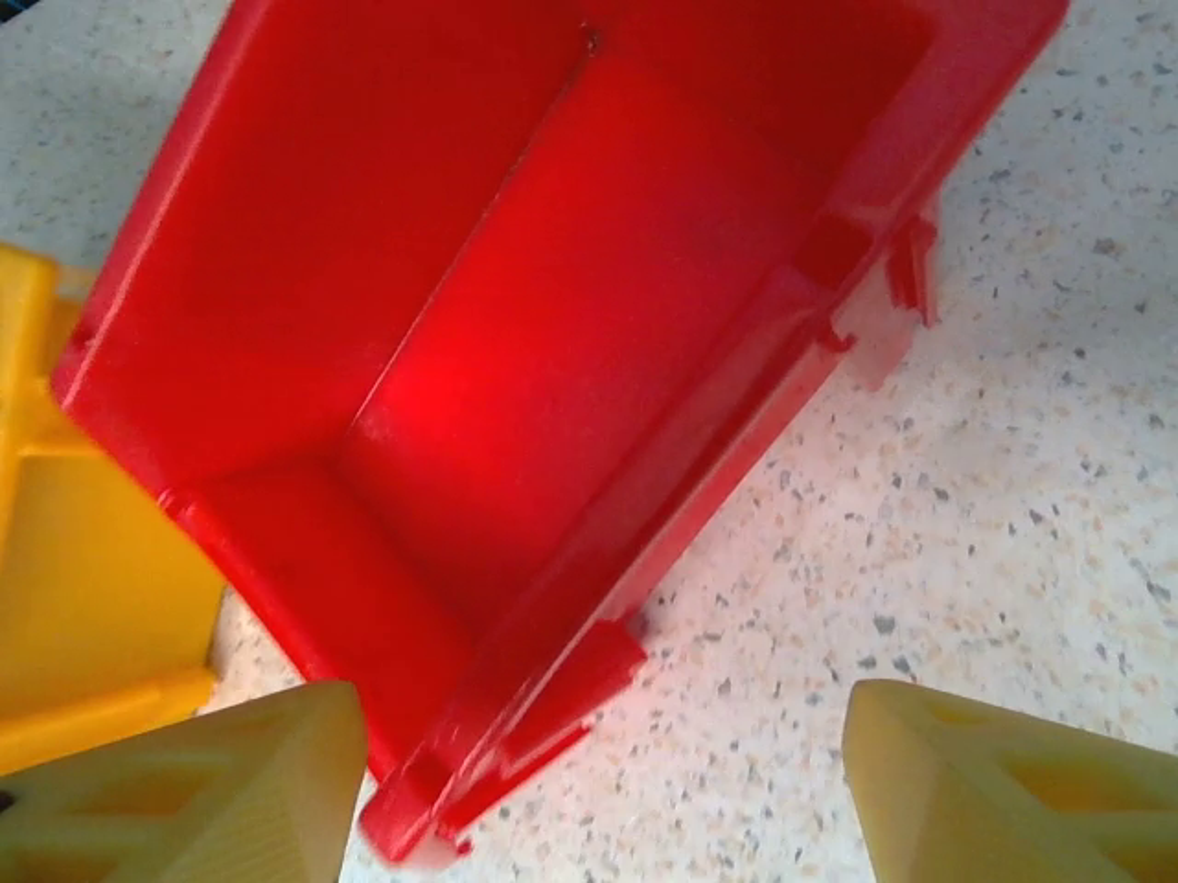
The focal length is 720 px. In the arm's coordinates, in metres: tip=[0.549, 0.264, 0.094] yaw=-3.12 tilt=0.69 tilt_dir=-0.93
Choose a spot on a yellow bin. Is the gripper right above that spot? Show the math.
Yellow bin: pixel (74, 589)
Where the gripper would land: (747, 627)
Gap right in the picture ≈ -0.160 m
Gap up in the picture ≈ 0.007 m
Picture right, in the arm's axes = (cos(yaw), sin(yaw)) = (cos(-3.12), sin(-3.12)) = (-1.000, -0.022)
Picture up, in the arm's axes = (-sin(yaw), cos(yaw)) = (0.022, -1.000)
Move = gap right · picture right + gap up · picture up = -0.160 · (-1.000, -0.022) + 0.007 · (0.022, -1.000) = (0.160, -0.003) m
Goal = tip + move = (0.549, 0.264) + (0.160, -0.003) = (0.709, 0.261) m
Distance to move = √(0.160² + (-0.003)²) = 0.160 m
Lined up (within 0.02 m)? 0.160 ≥ 0.02, so no
